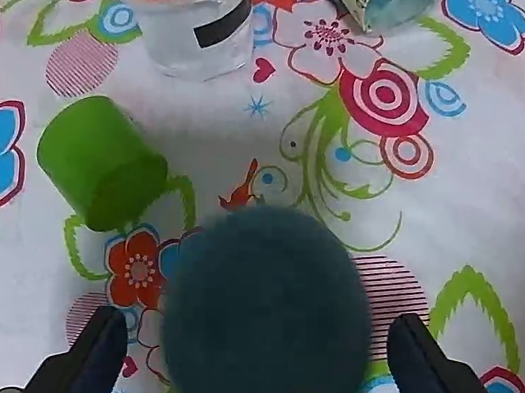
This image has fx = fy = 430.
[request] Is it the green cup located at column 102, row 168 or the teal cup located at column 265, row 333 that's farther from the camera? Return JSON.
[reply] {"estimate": "green cup"}
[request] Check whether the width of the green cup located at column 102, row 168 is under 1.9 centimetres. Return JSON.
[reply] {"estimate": false}
